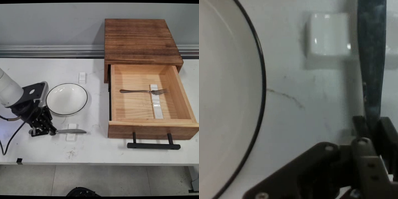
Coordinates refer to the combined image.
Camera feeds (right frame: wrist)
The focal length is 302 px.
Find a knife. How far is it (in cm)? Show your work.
Pixel: (372, 48)
Edges: (358, 40), (385, 40)
Apparent size = 385 − 358 = 27 px
Physical size ≈ 1.6 cm
Distance from the camera = focal length × physical size / apparent size = 302 × 1.6 / 27 = 17.9 cm
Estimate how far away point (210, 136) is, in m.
0.20
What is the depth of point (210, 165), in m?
0.20
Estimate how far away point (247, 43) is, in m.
0.20
